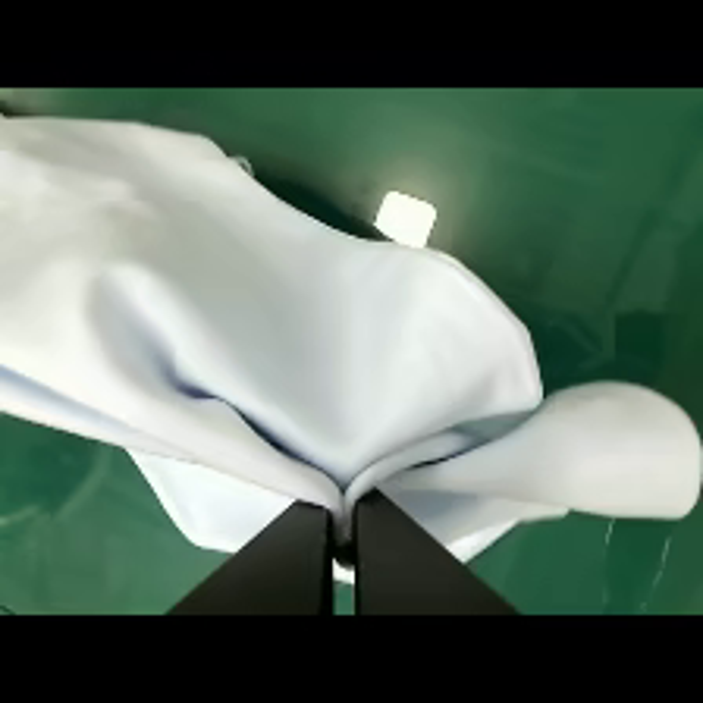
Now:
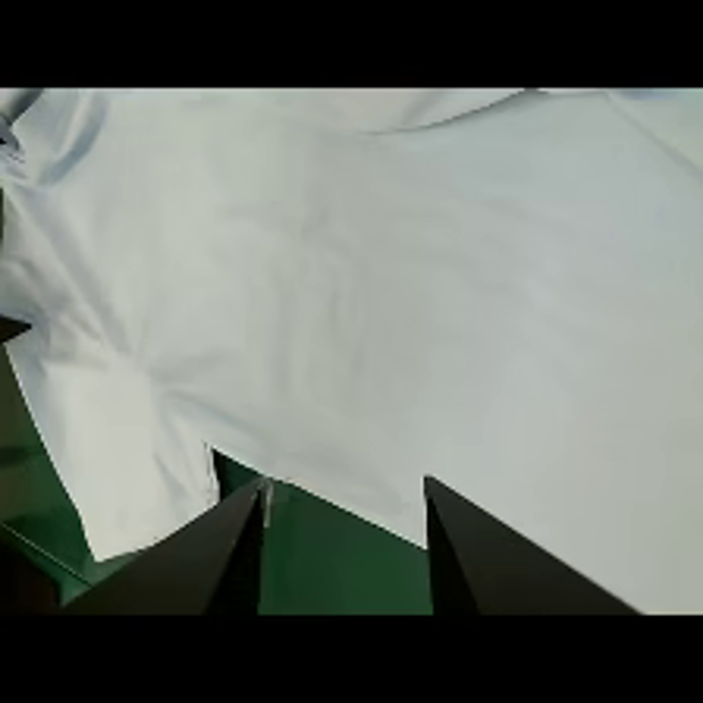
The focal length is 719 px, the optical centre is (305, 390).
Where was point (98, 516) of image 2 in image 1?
out of view
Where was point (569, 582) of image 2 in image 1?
on the gripper
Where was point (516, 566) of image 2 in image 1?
on the gripper
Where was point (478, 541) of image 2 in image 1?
on the gripper
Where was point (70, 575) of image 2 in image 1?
out of view
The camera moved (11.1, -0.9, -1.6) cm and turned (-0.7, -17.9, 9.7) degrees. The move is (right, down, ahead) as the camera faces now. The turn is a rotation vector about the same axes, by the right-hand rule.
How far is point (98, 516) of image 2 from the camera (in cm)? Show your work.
Match in image 1: out of view, so can't triangulate
Depth ≈ 56.4 cm
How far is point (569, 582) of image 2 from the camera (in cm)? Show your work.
Match in image 1: it moves with the camera, so can't triangulate
Depth ≈ 11.1 cm
